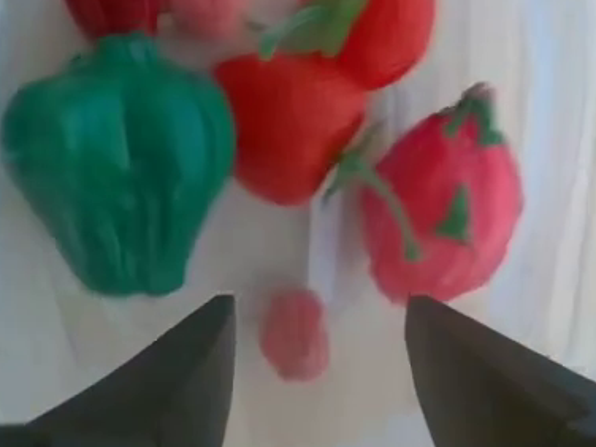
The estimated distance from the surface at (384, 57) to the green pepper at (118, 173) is 0.079 metres.
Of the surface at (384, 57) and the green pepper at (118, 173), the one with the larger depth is the surface at (384, 57).
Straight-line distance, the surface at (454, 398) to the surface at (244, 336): 0.112 metres.
